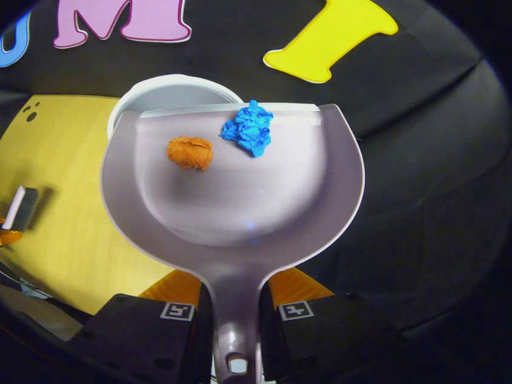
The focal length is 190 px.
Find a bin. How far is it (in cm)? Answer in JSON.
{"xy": [167, 97], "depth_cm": 33.9}
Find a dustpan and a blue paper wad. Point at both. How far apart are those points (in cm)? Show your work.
Dustpan: at (233, 203), depth: about 16.1 cm
Blue paper wad: at (248, 129), depth: about 16.3 cm
Difference across the image: about 7.3 cm
Depth difference = 16.3 - 16.1 = 0.2 cm
Straight-line distance = sqrt(difference across the image^2 + depth difference^2) = sqrt(7.3^2 + 0.2^2) = 7.3 cm
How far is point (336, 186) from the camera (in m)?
0.14
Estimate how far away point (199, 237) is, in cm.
14.7
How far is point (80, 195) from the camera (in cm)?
36.4
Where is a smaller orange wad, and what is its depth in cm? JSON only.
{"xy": [190, 152], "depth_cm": 16.7}
